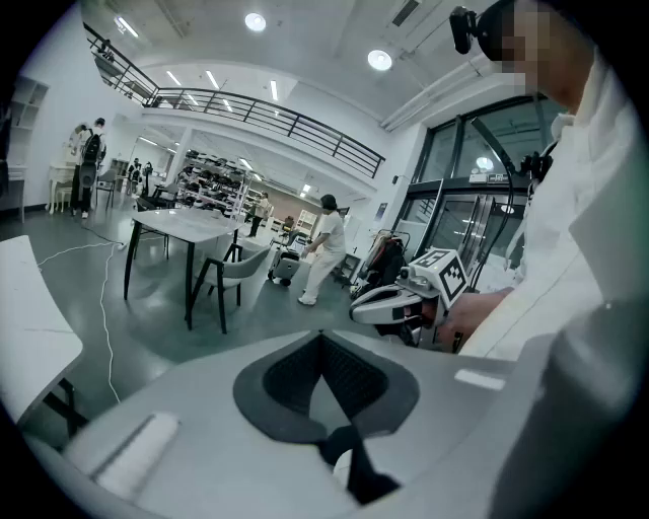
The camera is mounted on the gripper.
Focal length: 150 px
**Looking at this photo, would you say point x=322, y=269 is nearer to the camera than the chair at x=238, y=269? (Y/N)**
N

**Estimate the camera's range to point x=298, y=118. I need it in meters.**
about 3.40 meters

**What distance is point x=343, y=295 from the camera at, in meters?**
about 3.34 meters

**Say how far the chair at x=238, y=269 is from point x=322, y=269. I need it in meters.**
about 1.36 meters

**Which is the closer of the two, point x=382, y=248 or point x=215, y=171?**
point x=382, y=248

